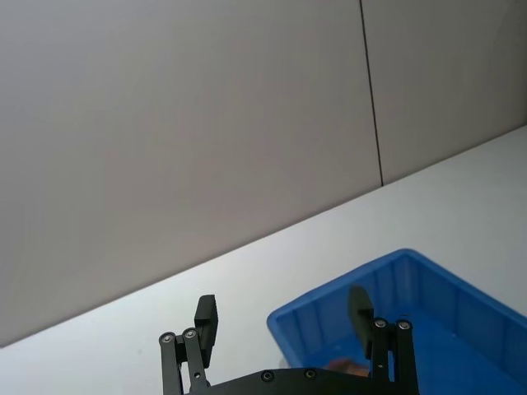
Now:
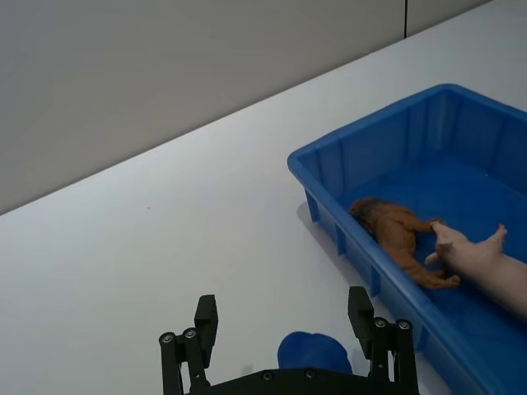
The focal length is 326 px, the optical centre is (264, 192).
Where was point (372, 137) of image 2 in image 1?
[344, 297]
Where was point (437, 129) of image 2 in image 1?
[405, 286]
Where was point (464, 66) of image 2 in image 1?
[433, 216]
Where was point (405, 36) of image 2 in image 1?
[382, 184]
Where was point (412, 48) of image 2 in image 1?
[389, 195]
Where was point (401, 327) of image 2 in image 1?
on the gripper
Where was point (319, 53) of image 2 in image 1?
[307, 199]
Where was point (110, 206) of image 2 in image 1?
[103, 345]
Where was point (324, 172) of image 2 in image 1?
[301, 330]
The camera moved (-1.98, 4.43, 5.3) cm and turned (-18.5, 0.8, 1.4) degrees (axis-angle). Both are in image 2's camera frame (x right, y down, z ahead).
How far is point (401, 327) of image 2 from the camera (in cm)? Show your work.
In image 1: it moves with the camera, so can't triangulate
Depth by eye ≈ 15.2 cm
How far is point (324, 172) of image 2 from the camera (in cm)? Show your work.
In image 1: (301, 330)
Lens distortion: small
Without the rotation = (301, 330) rotated by (18.5, -0.8, -1.4) degrees = (296, 216)
Parallax in y = 216 − 172 = 44 px
Pixels from centre = 216 − 192 = 24 px
Depth = (focal length × move down − pixels from centre × move ahead) ÷ parallax = (326 × 4.43 − 24 × 5.3) ÷ 44 = (1444.18 − 127.2) ÷ 44 = 1316.98 ÷ 44 = 29.9 cm
